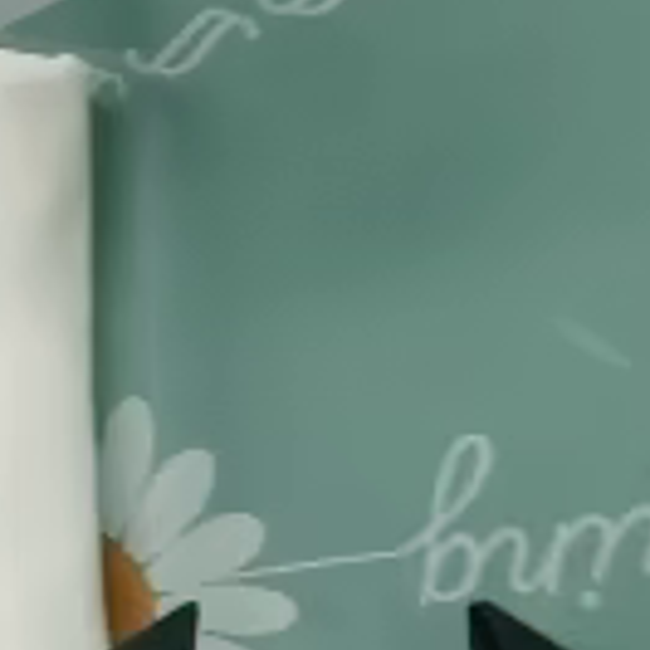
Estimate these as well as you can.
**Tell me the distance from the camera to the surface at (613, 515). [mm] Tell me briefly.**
Looks like 238 mm.

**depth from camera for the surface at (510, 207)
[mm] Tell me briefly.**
The surface at (510, 207) sits about 231 mm away.

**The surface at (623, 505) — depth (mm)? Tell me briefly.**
Roughly 236 mm.

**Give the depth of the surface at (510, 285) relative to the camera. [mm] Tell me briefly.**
Roughly 235 mm.

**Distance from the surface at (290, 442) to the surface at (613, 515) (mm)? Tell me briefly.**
About 77 mm apart.

